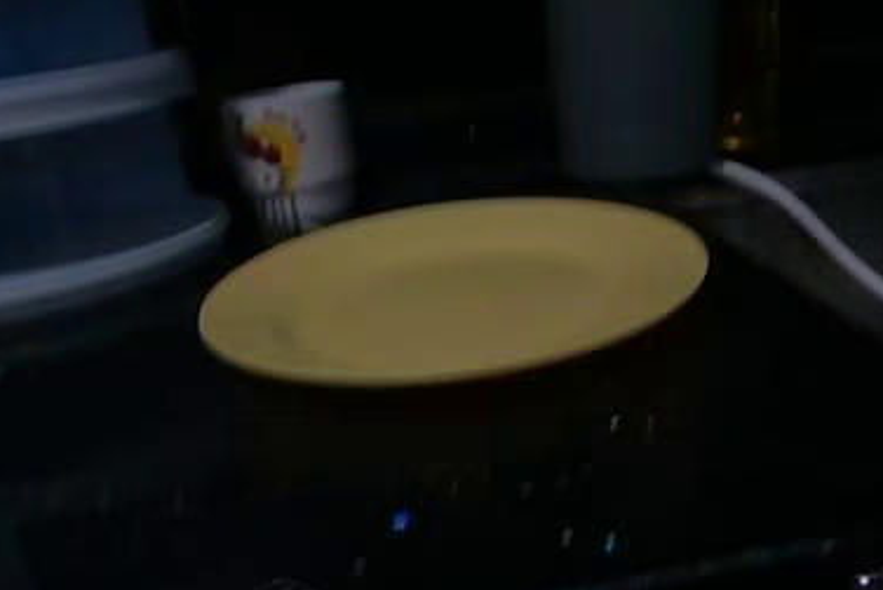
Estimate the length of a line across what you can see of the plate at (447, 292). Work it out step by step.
True size ~ 21.3 cm
Endpoints: (199, 323), (707, 260)
Apparent size = sqrt((707 - 199)**2 + (323 - 260)**2) = 512 px
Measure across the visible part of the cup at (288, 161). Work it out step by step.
True size ~ 7.5 cm
Endpoints: (235, 170), (351, 151)
Apparent size = sqrt((351 - 235)**2 + (170 - 151)**2) = 118 px
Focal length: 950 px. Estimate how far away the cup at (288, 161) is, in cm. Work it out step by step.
Distance from the camera = focal length * true size / apparent size = 950 * 7.5 / 118 = 60.4 cm
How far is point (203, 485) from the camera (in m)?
0.296
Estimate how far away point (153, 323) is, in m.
0.460
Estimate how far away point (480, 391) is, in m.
0.335
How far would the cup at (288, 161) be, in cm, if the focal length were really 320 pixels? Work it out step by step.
Distance from the camera = focal length * true size / apparent size = 320 * 7.5 / 118 = 20.3 cm
